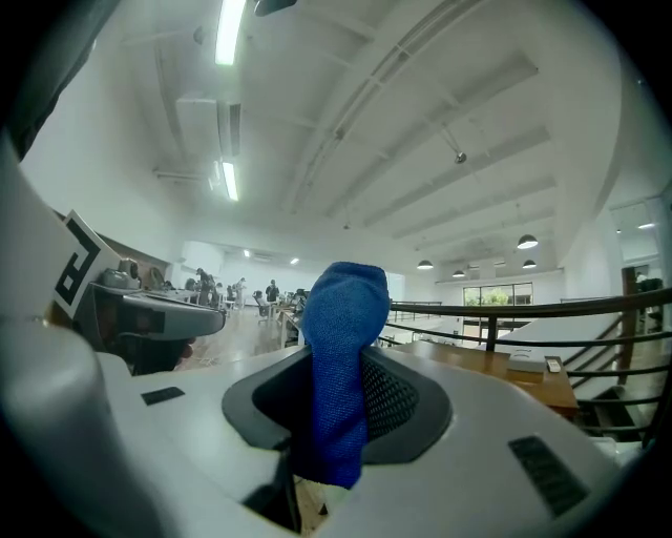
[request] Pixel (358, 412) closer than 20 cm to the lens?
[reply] yes
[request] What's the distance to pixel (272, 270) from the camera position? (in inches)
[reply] The depth is 174.7 in.
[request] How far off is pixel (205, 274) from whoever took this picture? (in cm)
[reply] Pixel (205, 274) sits about 355.7 cm away.
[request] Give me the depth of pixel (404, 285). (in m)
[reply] I'd say 5.566 m.
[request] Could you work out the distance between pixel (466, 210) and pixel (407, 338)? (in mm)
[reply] Looks like 5242 mm.
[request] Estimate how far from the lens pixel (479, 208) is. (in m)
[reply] 3.174 m.
